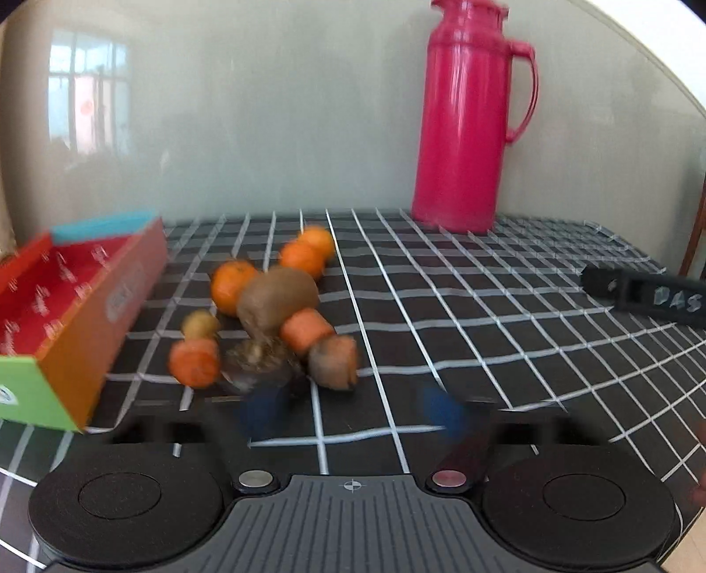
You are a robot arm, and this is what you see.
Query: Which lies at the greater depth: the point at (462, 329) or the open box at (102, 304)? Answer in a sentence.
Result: I think the point at (462, 329).
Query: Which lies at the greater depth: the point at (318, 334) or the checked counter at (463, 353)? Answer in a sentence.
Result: I think the checked counter at (463, 353).
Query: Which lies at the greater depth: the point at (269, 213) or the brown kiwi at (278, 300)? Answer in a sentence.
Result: I think the point at (269, 213).
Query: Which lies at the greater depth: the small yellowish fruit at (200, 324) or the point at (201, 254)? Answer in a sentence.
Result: I think the point at (201, 254).
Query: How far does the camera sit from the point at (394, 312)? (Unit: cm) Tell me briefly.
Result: Depth: 27.1 cm.
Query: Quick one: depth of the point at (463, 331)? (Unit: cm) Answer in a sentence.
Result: I'd say 25.2 cm.
